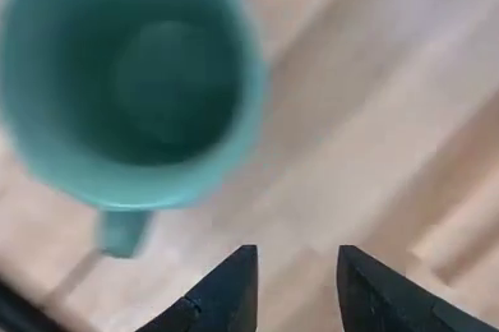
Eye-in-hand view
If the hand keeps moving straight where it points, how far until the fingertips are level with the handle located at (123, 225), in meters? 0.050 meters.
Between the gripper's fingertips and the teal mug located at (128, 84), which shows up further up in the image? The teal mug located at (128, 84).
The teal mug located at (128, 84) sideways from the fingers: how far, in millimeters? Left by 85 millimeters.
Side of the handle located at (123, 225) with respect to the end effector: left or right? Left.
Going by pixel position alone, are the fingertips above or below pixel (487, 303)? Above.
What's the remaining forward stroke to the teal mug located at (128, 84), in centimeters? 13.2 centimeters.
